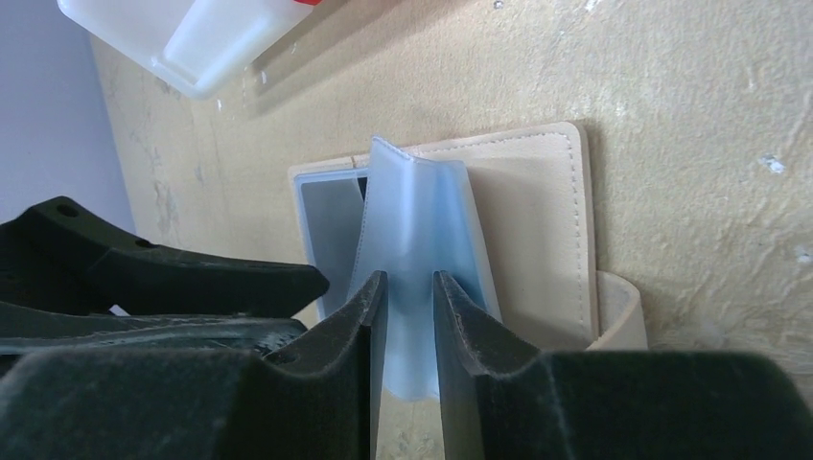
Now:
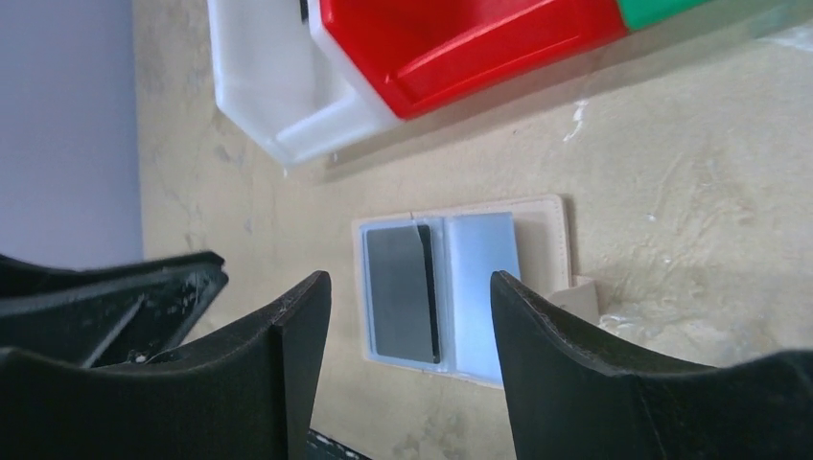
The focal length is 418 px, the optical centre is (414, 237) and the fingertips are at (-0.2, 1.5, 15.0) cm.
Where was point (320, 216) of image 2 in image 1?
[259, 161]
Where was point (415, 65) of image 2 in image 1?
out of view
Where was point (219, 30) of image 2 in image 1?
out of view
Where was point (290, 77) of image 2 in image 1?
out of view
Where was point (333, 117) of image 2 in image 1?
[211, 12]
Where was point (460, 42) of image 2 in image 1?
out of view
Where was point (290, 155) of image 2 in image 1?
[189, 79]
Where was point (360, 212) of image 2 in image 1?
[299, 156]
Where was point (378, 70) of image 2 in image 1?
out of view
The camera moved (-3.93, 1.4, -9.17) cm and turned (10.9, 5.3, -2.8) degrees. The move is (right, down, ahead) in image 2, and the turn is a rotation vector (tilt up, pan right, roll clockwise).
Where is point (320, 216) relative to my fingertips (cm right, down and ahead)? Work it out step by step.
Same point in image 1: (259, 161)
Lens distortion: small
Corrected for the turn = (259, 161) rotated by (-10.9, -5.3, 2.8) degrees = (219, 231)
Shift in x = 219 - 320 = -101 px
Pixels from centre = 219 - 414 = -195 px
Depth = (focal length × move right - pixels from centre × move ahead) / shift = (418 × (-3.93) - (-195) × (-9.17)) / (-101) = (-1642.74 - 1788.15) / (-101) = -3430.89 / (-101) = 34.0 cm
Right of the camera = (x - centre x) × depth / focal length = (320 - 414) × 34.0 / 418 = -7.6 cm
Down from the camera = (y - centre y) × depth / focal length = (216 - 237) × 34.0 / 418 = -1.7 cm
From the fingertips = (right, down, depth) - fingertips = (-7.6, -1.7, 34.0) - (-0.2, 1.5, 15.0) = (-7.4, -3.2, 19.0) cm
Is that point where the fingertips would close? no
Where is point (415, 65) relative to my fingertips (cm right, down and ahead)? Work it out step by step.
Same point in image 1: out of view, so can't triangulate
Depth by eye ≈ 20.6 cm
Right of the camera = (x - centre x) × depth / focal length = (415 - 414) × 20.6 / 418 = 0.0 cm
Down from the camera = (y - centre y) × depth / focal length = (65 - 237) × 20.6 / 418 = -8.5 cm
From the fingertips = (right, down, depth) - fingertips = (0.0, -8.5, 20.6) - (-0.2, 1.5, 15.0) = (0.2, -10.0, 5.6) cm
Is that point where the fingertips would close? no
